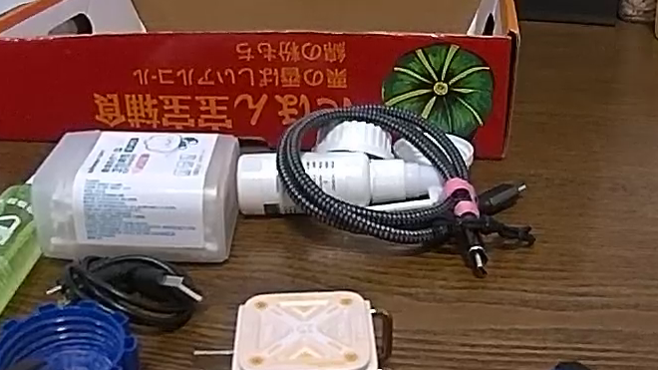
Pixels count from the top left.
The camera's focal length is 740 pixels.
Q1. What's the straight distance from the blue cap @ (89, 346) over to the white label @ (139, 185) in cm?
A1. 7.3 centimetres

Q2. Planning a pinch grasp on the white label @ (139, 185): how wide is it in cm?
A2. 5.4 centimetres

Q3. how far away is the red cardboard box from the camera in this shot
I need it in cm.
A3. 39.2 centimetres

